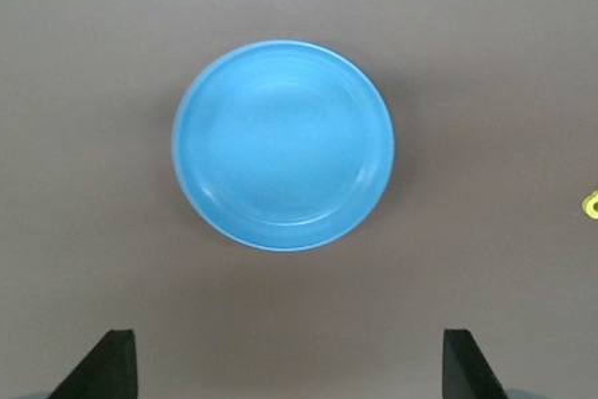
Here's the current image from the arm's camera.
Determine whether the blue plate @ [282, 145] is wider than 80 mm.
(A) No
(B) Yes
B

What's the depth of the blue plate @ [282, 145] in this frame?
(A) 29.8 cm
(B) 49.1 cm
B

